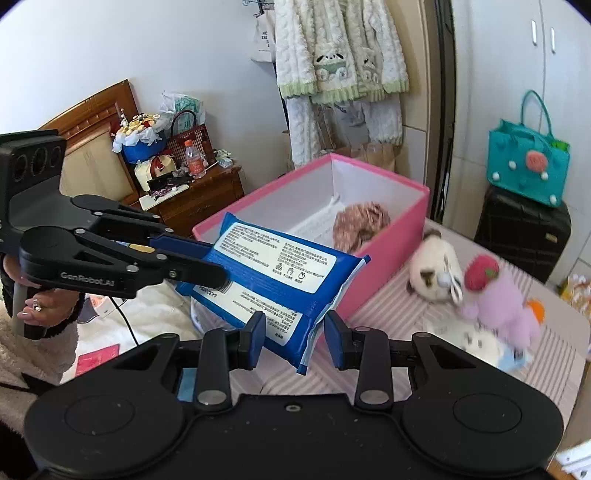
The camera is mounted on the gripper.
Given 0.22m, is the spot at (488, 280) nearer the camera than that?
No.

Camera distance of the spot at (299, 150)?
1.004m.

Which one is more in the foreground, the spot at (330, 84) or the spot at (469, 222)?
the spot at (330, 84)

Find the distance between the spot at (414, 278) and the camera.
About 0.323m.

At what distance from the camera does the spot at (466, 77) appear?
About 0.670m.

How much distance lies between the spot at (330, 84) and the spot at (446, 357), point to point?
Roughly 0.973m.

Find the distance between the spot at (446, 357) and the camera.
It's roughly 0.080m from the lens.

